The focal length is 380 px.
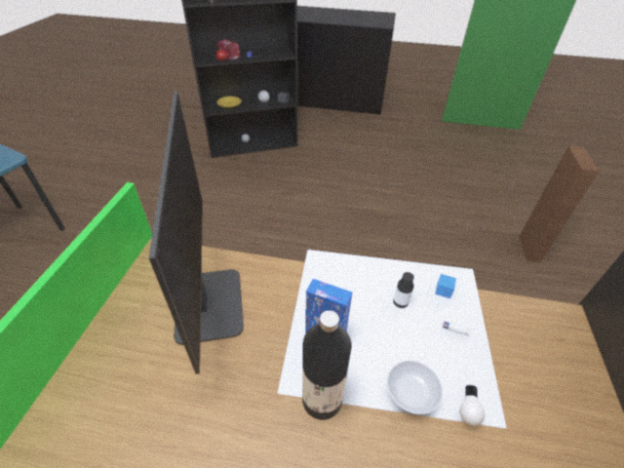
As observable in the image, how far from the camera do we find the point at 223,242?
207.3 cm

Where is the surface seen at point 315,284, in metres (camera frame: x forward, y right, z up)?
(0.840, 0.007, -0.110)

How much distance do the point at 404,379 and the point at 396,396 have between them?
0.158 feet

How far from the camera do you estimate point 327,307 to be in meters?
0.835

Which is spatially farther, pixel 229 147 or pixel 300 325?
pixel 229 147

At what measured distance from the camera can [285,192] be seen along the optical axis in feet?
7.878

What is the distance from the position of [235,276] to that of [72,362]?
428 mm

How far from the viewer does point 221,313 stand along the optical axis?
38.73 inches

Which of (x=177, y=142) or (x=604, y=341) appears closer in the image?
(x=177, y=142)

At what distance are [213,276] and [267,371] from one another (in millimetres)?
326

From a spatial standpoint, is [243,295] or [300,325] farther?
[243,295]

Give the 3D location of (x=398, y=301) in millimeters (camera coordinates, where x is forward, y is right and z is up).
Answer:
(1004, 226, -178)

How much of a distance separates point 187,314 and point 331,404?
13.15 inches

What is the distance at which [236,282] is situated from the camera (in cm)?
105.8

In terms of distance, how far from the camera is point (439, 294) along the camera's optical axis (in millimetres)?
1048

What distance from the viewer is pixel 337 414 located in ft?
2.679

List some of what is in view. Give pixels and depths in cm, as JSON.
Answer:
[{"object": "cube", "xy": [446, 286], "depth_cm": 102.1}, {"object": "monitor", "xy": [185, 253], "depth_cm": 73.1}, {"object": "bottle", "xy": [325, 367], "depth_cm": 64.7}]

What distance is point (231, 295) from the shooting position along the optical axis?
1024 mm
